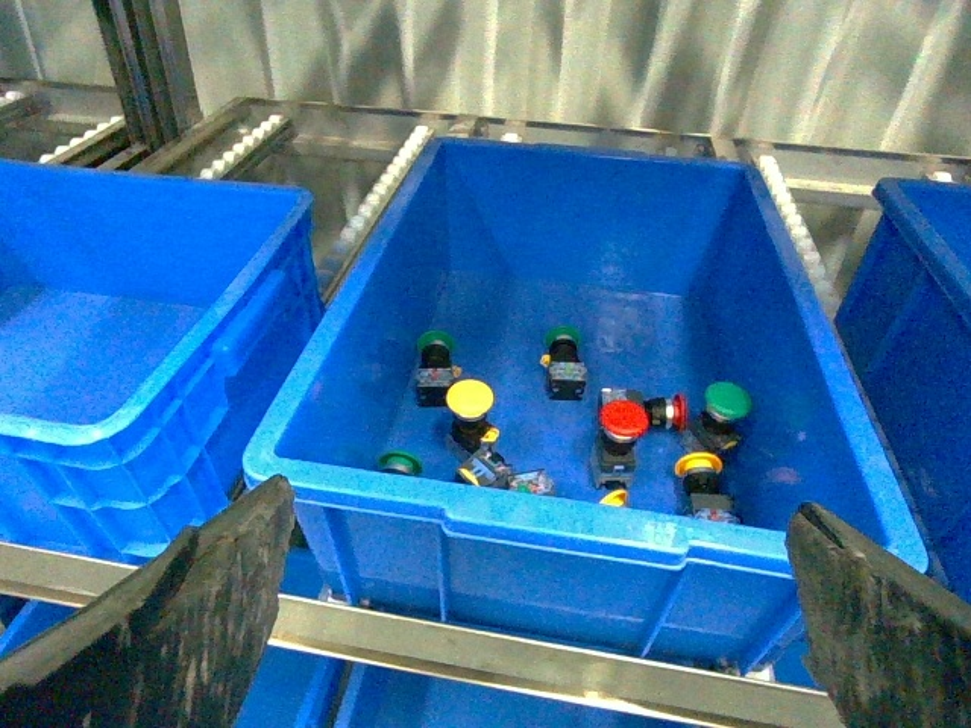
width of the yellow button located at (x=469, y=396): 41 millimetres.
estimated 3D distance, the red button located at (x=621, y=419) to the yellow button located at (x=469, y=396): 133 millimetres.
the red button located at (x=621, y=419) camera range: 519 millimetres.
